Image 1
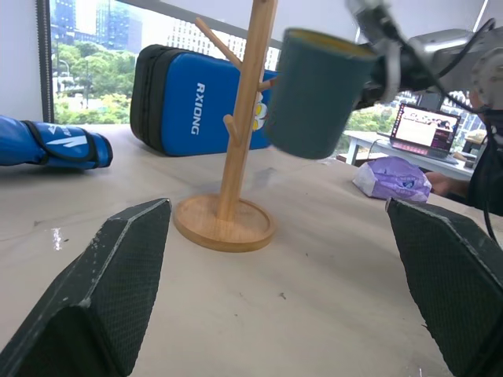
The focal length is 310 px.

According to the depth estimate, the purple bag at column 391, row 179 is fifty-eight centimetres from the camera.
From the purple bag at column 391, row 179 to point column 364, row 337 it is forty centimetres.
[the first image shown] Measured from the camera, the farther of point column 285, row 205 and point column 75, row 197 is point column 285, row 205.
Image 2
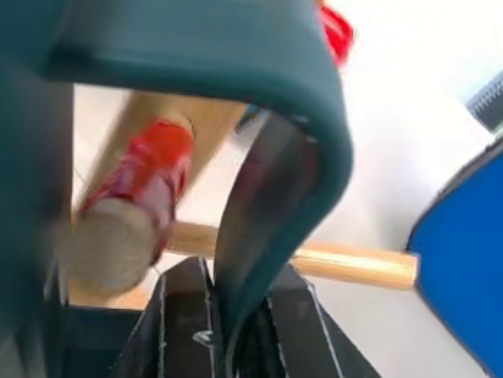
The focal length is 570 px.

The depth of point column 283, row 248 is seven centimetres.
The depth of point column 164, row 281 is eight centimetres.
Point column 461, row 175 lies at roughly thirty-four centimetres from the camera.
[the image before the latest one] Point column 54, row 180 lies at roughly forty-one centimetres from the camera.
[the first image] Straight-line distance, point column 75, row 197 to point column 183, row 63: twenty-seven centimetres.
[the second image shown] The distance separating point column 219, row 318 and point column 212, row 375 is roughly one centimetre.
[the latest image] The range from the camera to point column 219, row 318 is seven centimetres.
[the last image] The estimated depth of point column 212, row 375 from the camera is six centimetres.
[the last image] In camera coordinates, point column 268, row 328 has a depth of seven centimetres.
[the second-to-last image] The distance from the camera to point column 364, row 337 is twenty-five centimetres.
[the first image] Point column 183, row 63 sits fifty-one centimetres from the camera.
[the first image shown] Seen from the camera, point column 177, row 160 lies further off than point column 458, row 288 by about fifty centimetres.
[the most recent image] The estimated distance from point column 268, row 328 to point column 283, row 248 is one centimetre.
